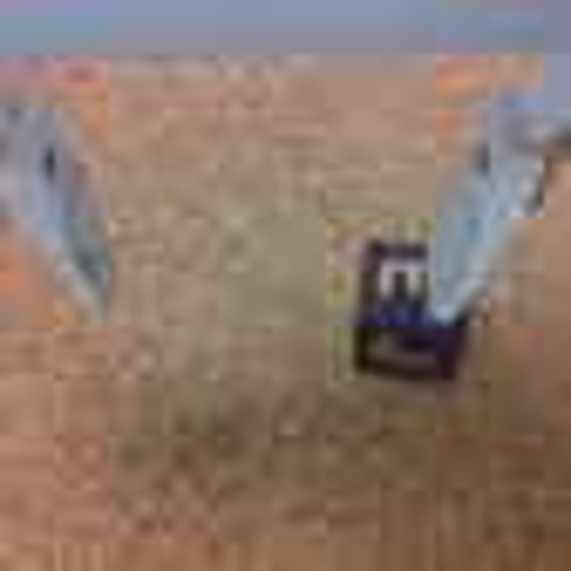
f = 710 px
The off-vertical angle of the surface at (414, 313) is 81°.
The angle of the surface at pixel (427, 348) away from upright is 3°.
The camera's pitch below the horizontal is 55°.
